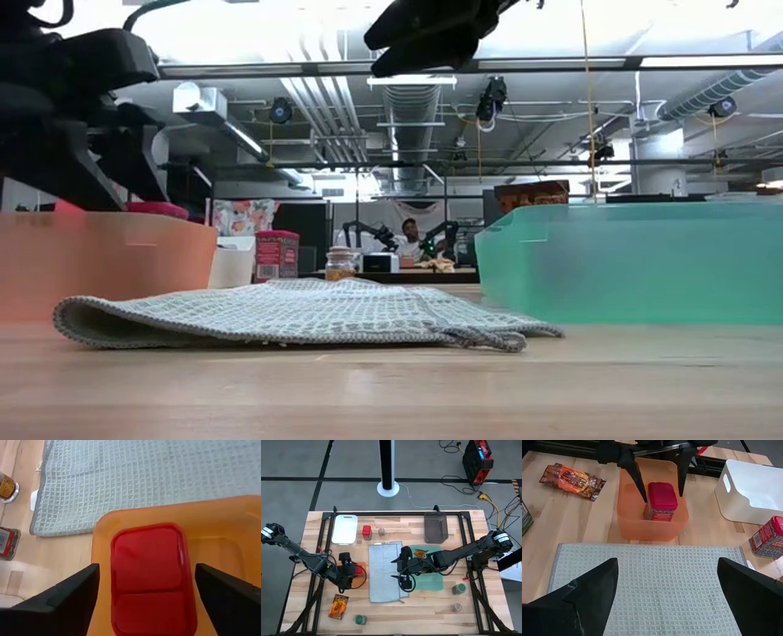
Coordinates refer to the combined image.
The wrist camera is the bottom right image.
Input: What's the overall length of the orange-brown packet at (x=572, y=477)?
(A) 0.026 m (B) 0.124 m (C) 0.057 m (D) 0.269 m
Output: (B)
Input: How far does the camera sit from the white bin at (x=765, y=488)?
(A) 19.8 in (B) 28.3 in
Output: (A)
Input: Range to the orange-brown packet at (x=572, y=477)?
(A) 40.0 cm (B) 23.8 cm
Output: (A)
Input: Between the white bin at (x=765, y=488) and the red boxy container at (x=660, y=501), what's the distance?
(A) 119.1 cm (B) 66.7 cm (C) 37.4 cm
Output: (C)
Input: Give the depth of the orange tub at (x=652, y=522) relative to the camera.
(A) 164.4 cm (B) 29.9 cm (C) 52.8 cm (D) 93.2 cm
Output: (B)
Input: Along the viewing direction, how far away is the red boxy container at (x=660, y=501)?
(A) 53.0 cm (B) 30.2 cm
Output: (B)
